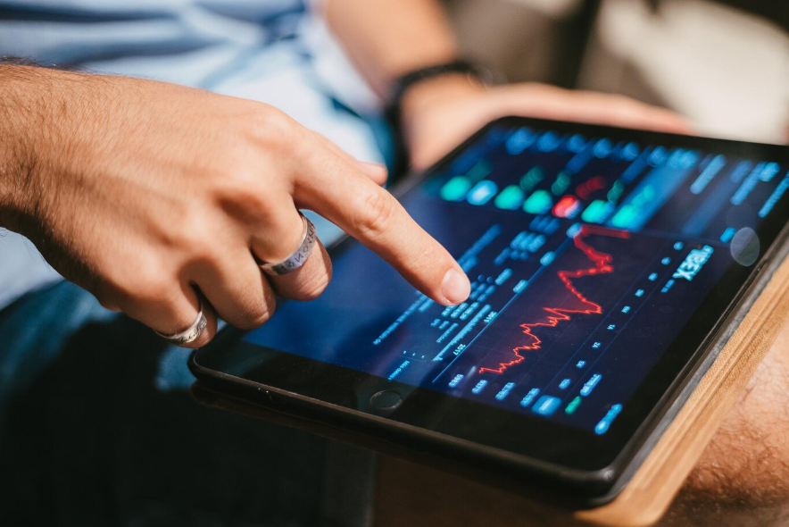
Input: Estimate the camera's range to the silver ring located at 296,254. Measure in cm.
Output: 30.1 cm
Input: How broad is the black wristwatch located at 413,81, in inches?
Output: 1.9 in
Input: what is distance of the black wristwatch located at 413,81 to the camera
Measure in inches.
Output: 19.8 in
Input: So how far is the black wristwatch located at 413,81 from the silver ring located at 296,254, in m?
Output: 0.227 m
